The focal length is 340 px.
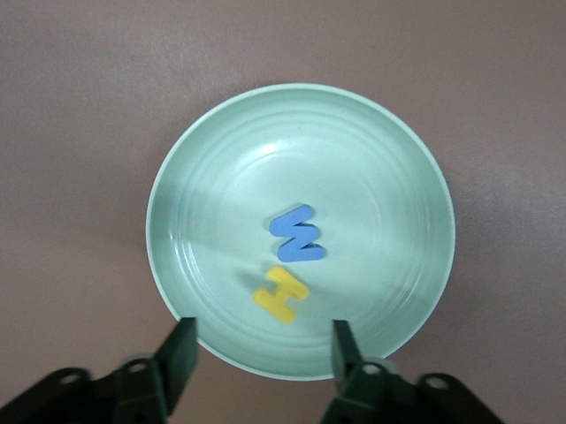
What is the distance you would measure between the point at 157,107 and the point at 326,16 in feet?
0.415

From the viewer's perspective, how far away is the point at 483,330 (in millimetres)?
255

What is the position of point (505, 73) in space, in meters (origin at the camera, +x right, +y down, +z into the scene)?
(0.140, -0.091, 0.217)

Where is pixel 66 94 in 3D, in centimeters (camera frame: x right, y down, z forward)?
(-15.2, -8.5, 23.6)

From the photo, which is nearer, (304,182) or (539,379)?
(304,182)

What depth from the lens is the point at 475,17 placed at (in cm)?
21.1

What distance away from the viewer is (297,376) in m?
0.241

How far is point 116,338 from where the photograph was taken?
27.5 centimetres

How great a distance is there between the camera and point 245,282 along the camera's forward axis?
25.2 centimetres

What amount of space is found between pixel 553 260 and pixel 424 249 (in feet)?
0.323

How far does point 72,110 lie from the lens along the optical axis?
0.781 ft

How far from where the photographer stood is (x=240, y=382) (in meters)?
0.277

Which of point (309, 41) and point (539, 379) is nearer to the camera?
point (309, 41)

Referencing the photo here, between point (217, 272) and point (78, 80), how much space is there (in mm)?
164

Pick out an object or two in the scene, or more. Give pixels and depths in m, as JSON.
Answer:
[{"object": "mint green plate", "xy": [398, 160], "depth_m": 0.220}]

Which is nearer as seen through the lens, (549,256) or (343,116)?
(343,116)

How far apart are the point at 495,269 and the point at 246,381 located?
20.9cm

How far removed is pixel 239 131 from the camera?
0.223 metres
